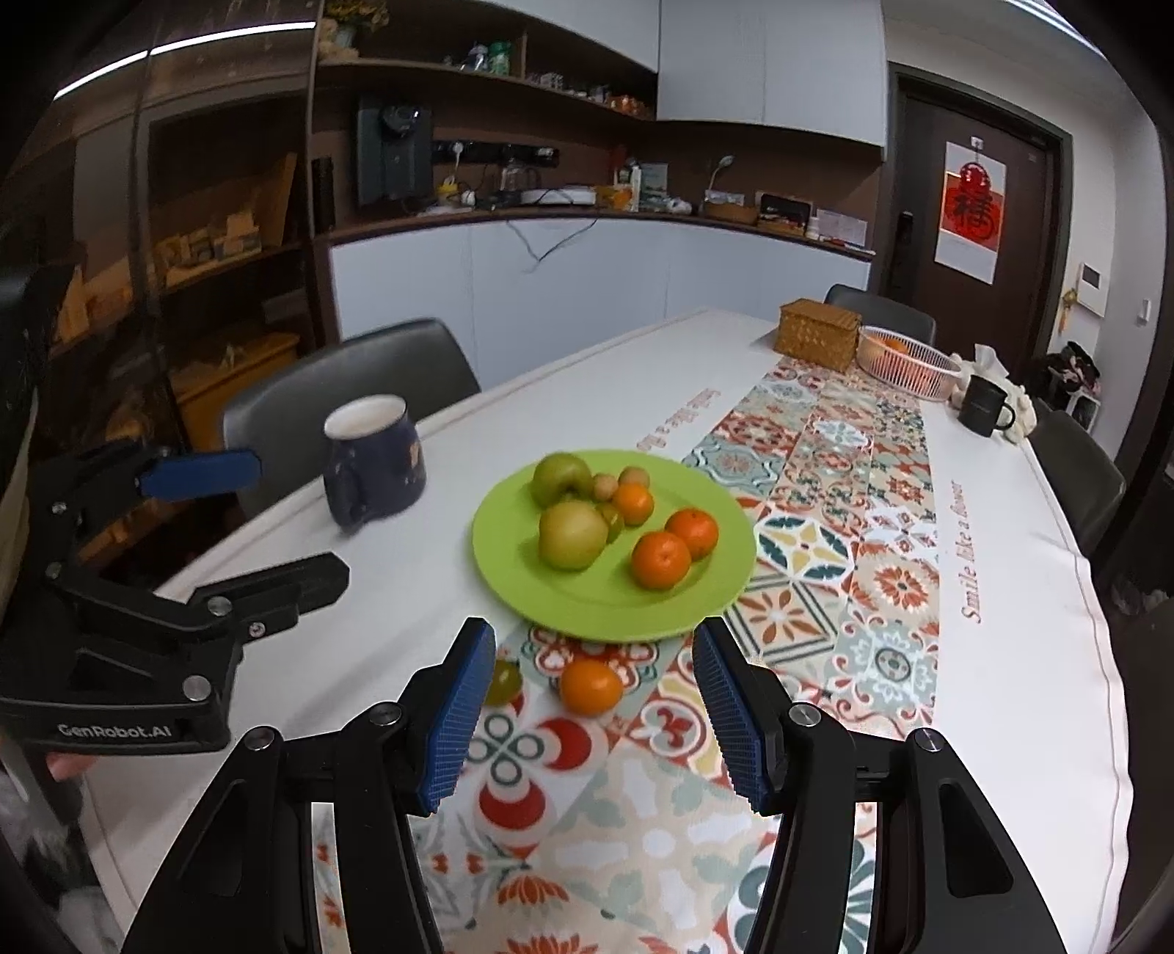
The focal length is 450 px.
Comparing the patterned runner and the large orange at <662, 558>, the smaller distance from the camera belongs to the patterned runner.
Looking through the camera, the apple at <572, 531> is about 307 millimeters away.
The breadth of the large orange at <662, 558> is about 41 millimeters.
Edge to edge, the apple at <572, 531> spans 48 millimeters.
